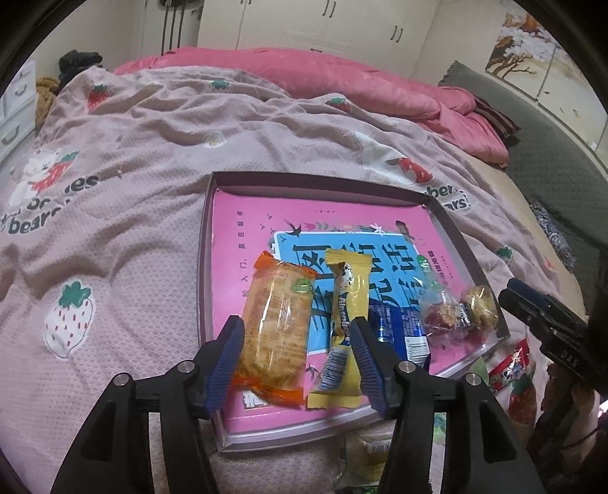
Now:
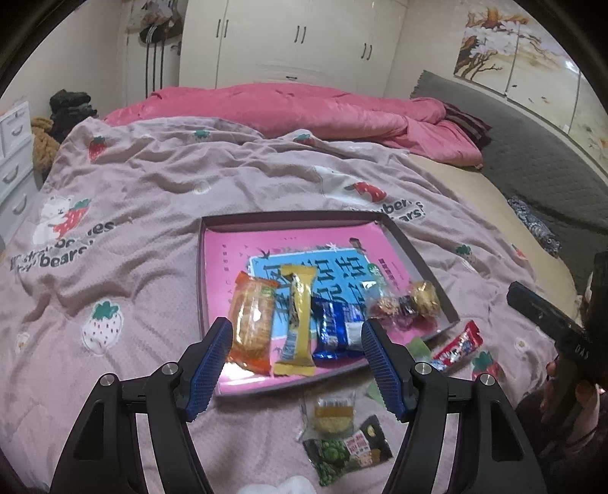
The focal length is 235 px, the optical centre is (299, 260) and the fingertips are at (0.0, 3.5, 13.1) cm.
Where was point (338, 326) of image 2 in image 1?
[397, 343]
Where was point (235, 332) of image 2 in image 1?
[254, 347]
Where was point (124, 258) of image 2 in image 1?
[103, 222]
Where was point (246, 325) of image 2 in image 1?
[271, 338]
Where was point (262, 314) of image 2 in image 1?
[295, 322]
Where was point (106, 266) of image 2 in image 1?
[79, 234]
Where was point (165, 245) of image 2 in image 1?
[160, 207]
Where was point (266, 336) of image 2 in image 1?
[301, 355]
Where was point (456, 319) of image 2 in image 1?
[506, 333]
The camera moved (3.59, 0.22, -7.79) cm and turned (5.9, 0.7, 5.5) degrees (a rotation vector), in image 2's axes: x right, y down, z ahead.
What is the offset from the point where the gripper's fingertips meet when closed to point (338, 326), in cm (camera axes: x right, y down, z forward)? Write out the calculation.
Match in image 1: (397, 343)
Lens distortion: too large to triangulate
Estimated depth ≈ 22.2 cm
Right of the camera ≈ 3.9 cm
Down from the camera ≈ 6.5 cm
Offset = (right, down, depth) - fingertips = (3.9, 6.5, 22.2) - (0.0, 3.5, 13.1) = (3.9, 3.0, 9.1) cm
Between the fingers? no
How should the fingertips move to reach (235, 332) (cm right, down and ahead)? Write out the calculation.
Match in image 1: (254, 347)
Lens distortion: small
Without the rotation = (254, 347) rotated by (-5.9, -0.7, -5.5) degrees = (259, 380)
Parallax in y = 380 - 332 = 48 px
Pixels from centre = 380 - 260 = 120 px
Depth = (focal length * move down - pixels from centre * move ahead) / parallax = (235 * 0.22 - 120 * (-7.79)) / 48 = (51.7 - (-934.8)) / 48 = 986.5 / 48 = 20.6 cm
Right of the camera ≈ -5.9 cm
Down from the camera ≈ 6.7 cm
Offset = (right, down, depth) - fingertips = (-5.9, 6.7, 20.6) - (0.0, 3.5, 13.1) = (-5.9, 3.2, 7.5) cm
Between the fingers? no
